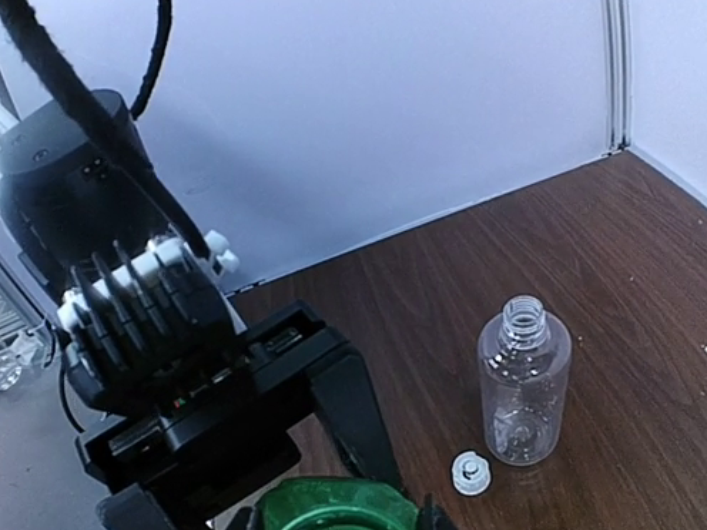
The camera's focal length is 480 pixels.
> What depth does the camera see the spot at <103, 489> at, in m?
0.460 m
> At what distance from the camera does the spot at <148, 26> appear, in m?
0.476 m
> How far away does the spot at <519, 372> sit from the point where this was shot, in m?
0.304 m
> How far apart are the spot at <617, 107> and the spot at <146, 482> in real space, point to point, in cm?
81.4 cm
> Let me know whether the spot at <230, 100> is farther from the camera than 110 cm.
no
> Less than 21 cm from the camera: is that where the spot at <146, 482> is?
yes
